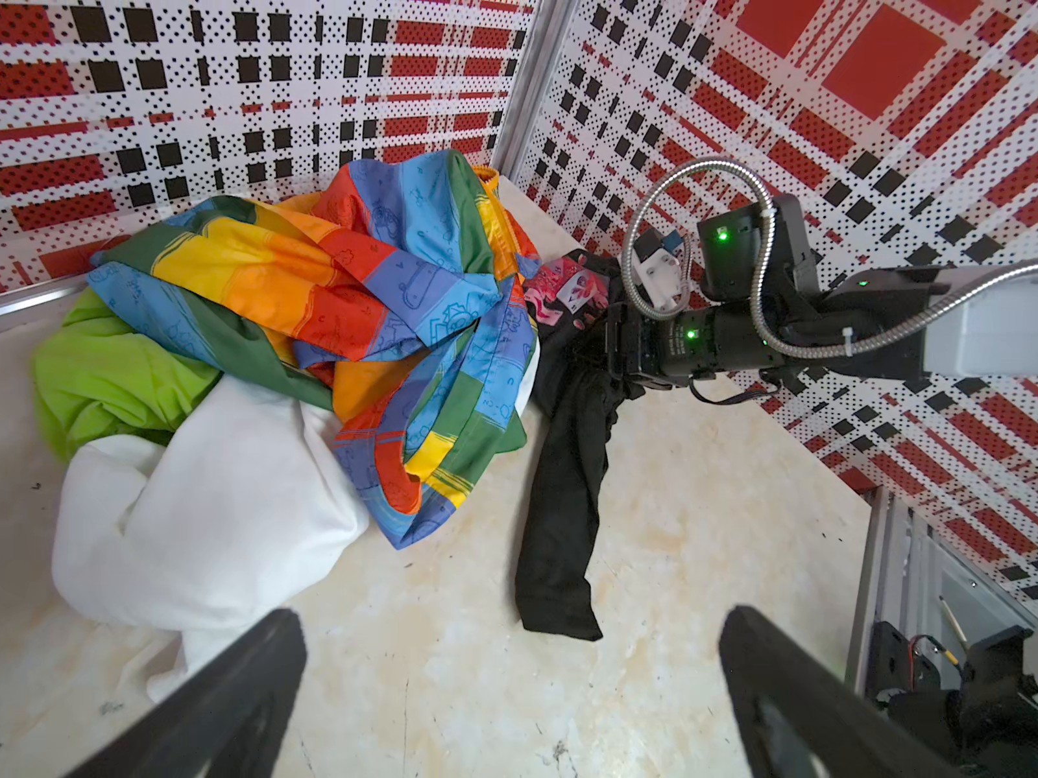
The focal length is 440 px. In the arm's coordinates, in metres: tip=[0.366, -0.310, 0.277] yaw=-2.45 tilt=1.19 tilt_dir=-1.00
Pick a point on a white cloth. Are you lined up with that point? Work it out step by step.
White cloth: pixel (202, 528)
Where the gripper would land, going straight down: (391, 734)
Gap right in the picture ~ -0.133 m
Gap up in the picture ~ 0.088 m
Picture right, in the arm's axes = (cos(yaw), sin(yaw)) = (cos(-2.45), sin(-2.45)) = (-0.770, -0.638)
Picture up, in the arm's axes = (-sin(yaw), cos(yaw)) = (0.638, -0.770)
Move = gap right * picture right + gap up * picture up = -0.133 * (-0.770, -0.638) + 0.088 * (0.638, -0.770) = (0.159, 0.017) m
New position = tip + move = (0.366, -0.310) + (0.159, 0.017) = (0.525, -0.293) m
Distance to move = sqrt(0.159**2 + 0.017**2) = 0.160 m
Lined up (within 0.02 m)? 0.160 >= 0.02, so no
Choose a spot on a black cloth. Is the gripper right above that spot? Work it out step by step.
Black cloth: pixel (578, 395)
Where the gripper would land, going straight down: (391, 734)
Gap right in the picture ~ 0.140 m
Gap up in the picture ~ 0.257 m
Picture right, in the arm's axes = (cos(yaw), sin(yaw)) = (cos(-2.45), sin(-2.45)) = (-0.770, -0.638)
Picture up, in the arm's axes = (-sin(yaw), cos(yaw)) = (0.638, -0.770)
Move = gap right * picture right + gap up * picture up = 0.140 * (-0.770, -0.638) + 0.257 * (0.638, -0.770) = (0.056, -0.287) m
New position = tip + move = (0.366, -0.310) + (0.056, -0.287) = (0.422, -0.597) m
Distance to move = sqrt(0.056**2 + (-0.287)**2) = 0.292 m
Lined up (within 0.02 m)? 0.292 >= 0.02, so no
